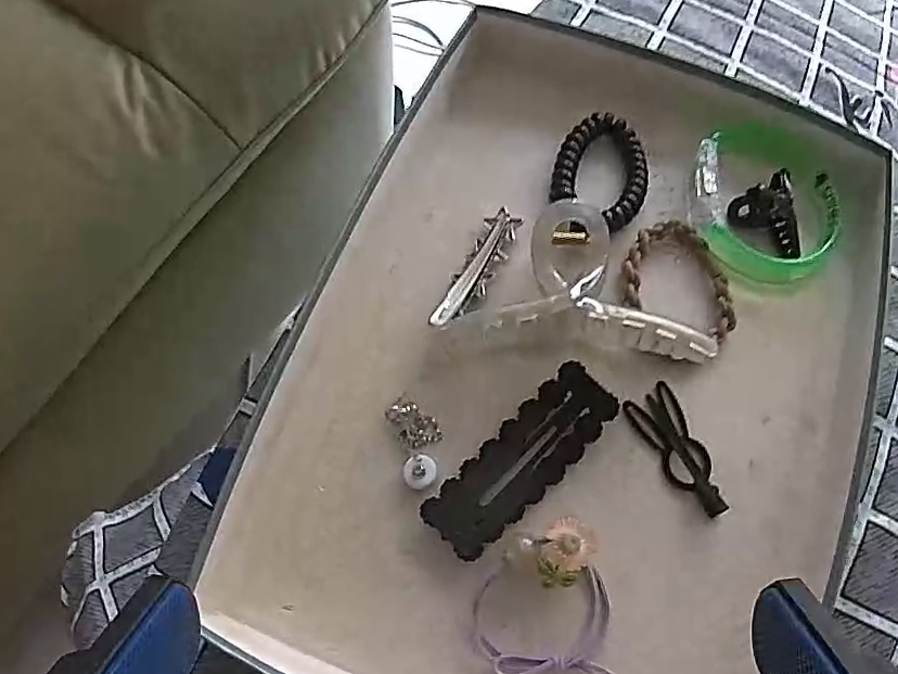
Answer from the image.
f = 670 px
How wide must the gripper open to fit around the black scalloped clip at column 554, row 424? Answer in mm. About 28 millimeters across.
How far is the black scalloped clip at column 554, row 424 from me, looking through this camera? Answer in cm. The camera is 24.7 centimeters from the black scalloped clip at column 554, row 424.
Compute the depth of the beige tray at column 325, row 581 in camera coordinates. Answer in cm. Estimated at 23.8 centimeters.
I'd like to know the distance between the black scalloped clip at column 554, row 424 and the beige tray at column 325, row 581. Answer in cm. Straight line: 10.3 centimeters.
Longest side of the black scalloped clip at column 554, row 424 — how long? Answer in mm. It comes to about 80 millimeters.
